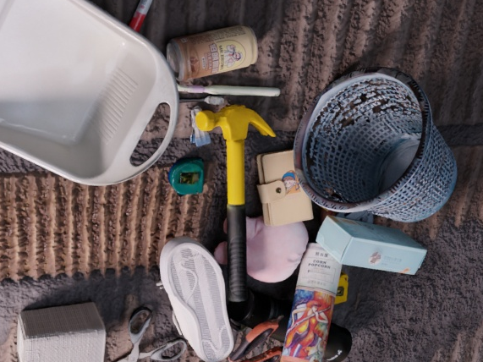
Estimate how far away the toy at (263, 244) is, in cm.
124.4
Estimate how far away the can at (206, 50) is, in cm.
106.4
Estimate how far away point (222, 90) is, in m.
1.11
